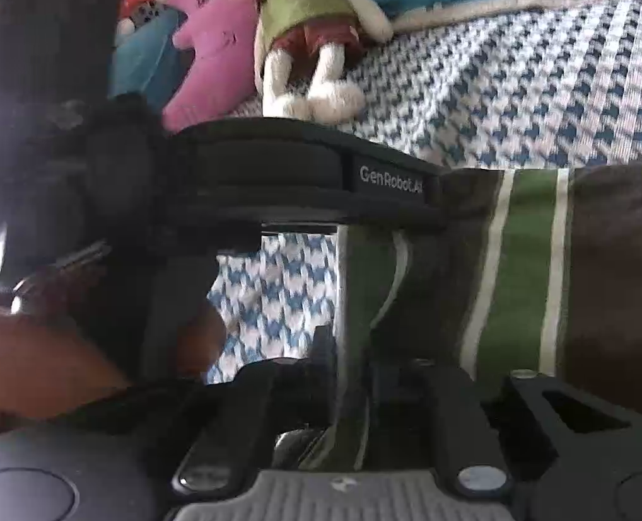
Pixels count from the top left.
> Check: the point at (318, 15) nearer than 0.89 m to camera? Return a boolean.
true
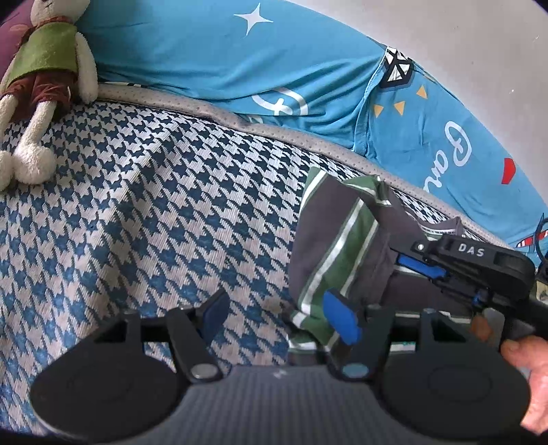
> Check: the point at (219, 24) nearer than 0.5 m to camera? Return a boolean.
true
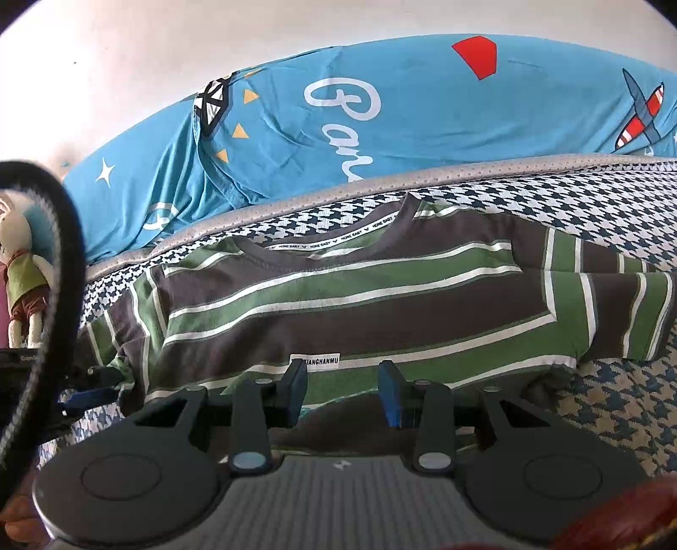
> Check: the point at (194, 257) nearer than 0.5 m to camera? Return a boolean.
true
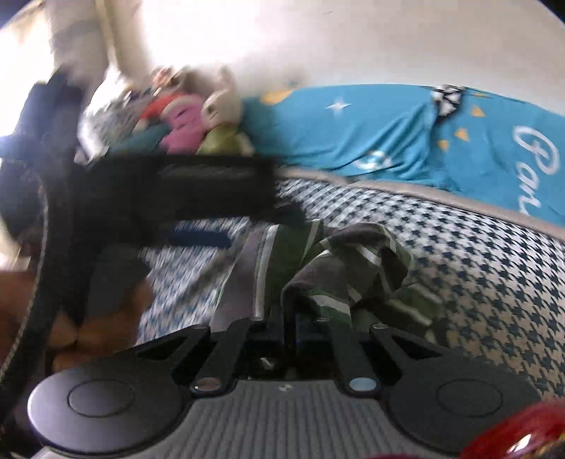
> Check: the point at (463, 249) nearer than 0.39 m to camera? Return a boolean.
true
